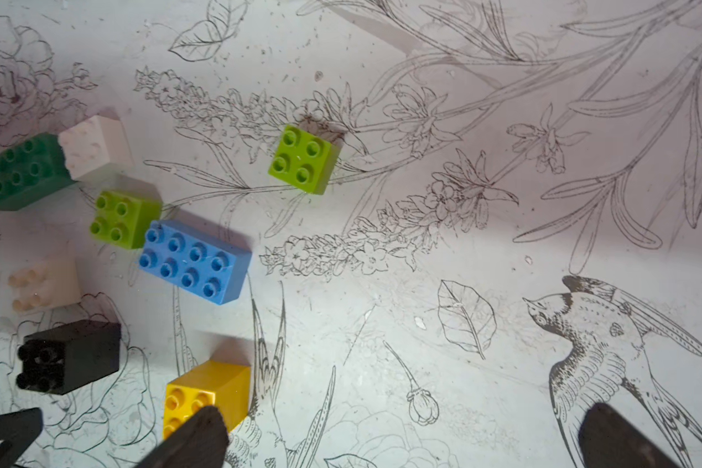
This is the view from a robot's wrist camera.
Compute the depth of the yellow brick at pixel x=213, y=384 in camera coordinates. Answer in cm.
Around 22.4 centimetres.
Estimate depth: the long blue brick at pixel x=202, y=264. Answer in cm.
Looks like 23.7 centimetres.
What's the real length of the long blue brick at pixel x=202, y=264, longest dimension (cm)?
6.7 centimetres, roughly.
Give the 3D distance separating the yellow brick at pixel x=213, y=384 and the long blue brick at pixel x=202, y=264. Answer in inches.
~2.7 inches
